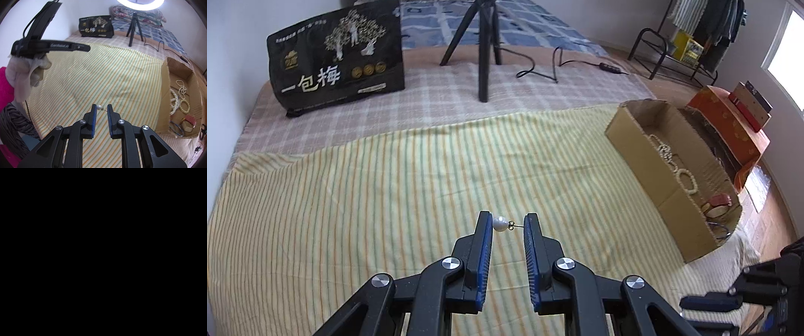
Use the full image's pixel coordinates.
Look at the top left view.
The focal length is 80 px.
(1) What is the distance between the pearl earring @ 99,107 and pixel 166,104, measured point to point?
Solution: 6.1 in
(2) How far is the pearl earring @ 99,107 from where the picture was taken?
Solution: 4.8 in
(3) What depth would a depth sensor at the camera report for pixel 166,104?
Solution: 5.3 in
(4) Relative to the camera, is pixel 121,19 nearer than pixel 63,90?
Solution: no
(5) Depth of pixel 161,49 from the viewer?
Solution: 13.1 in
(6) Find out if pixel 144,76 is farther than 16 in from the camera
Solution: no
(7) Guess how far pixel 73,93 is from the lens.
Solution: 9.1 in
